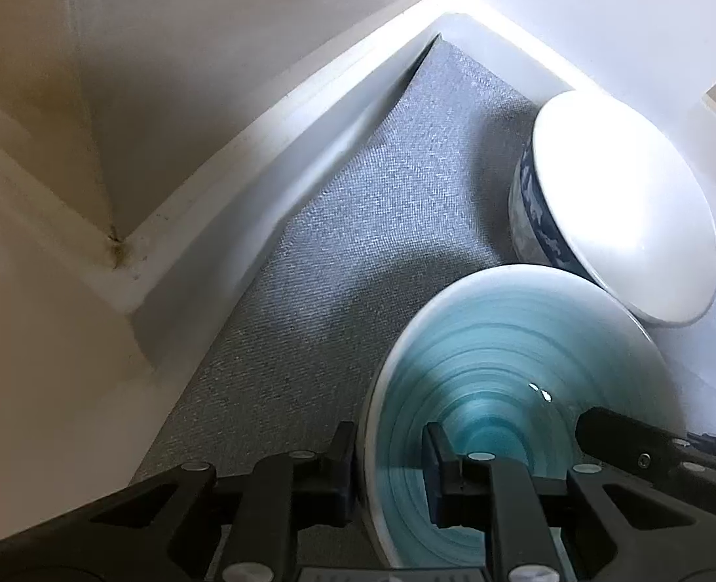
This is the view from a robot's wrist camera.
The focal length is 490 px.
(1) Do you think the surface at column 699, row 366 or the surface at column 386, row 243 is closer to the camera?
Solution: The surface at column 386, row 243
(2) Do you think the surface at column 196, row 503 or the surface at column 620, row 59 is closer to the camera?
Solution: The surface at column 196, row 503
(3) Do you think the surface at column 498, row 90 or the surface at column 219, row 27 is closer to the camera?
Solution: The surface at column 219, row 27
